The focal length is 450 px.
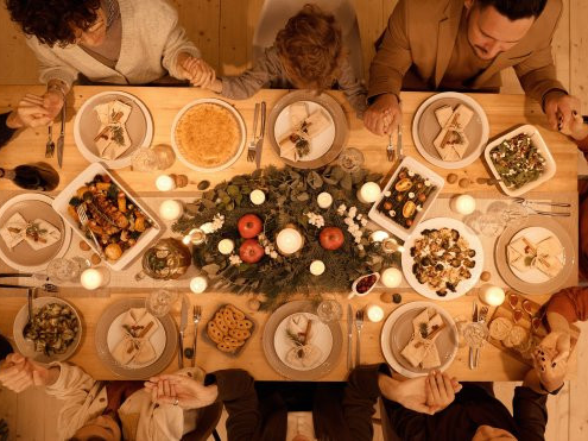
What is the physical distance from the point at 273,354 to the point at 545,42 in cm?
190

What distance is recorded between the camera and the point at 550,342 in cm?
191

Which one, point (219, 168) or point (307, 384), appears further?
point (307, 384)

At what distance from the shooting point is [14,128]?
2.06 meters

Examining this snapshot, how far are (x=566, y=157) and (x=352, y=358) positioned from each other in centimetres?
138

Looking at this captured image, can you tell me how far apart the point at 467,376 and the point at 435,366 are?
0.16m

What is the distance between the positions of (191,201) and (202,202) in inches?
2.8

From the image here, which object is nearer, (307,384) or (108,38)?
(108,38)

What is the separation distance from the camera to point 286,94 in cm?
210

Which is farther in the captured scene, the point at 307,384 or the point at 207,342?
the point at 307,384

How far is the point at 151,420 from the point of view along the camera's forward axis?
2.01 meters

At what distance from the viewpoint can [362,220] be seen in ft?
6.33

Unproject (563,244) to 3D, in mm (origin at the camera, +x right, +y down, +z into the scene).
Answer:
(1251, 110, 2036)

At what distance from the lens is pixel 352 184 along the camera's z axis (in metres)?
2.02

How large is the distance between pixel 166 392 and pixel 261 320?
498 millimetres

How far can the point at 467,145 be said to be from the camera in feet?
6.77

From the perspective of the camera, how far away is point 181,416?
6.62 ft

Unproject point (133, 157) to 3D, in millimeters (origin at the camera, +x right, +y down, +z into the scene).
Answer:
(-730, -287, 2047)

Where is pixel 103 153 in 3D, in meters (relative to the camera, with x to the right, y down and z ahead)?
(-0.87, -0.30, 2.06)

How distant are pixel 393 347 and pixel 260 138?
1136 millimetres

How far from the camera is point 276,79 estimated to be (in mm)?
2174
